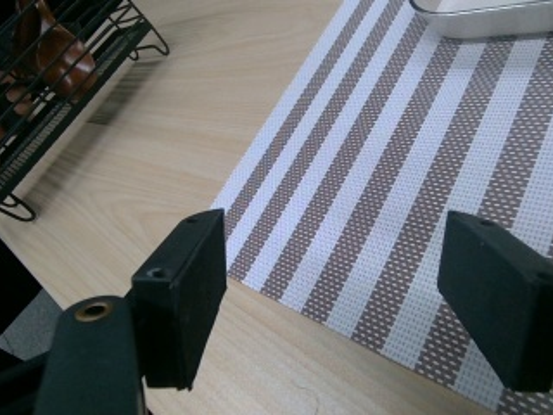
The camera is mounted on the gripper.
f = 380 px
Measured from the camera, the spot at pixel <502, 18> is 14 centimetres away.
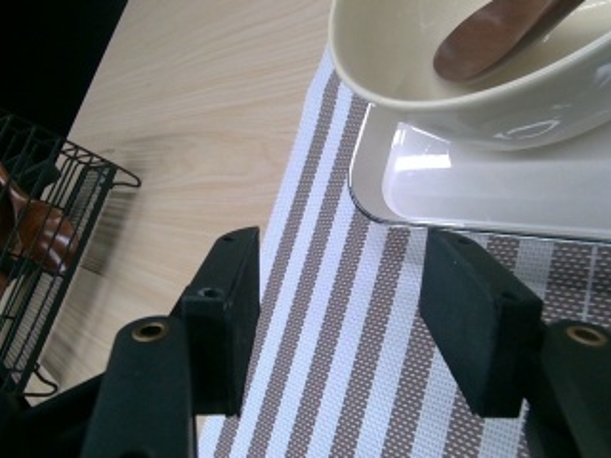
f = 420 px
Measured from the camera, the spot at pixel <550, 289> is 14 centimetres away.
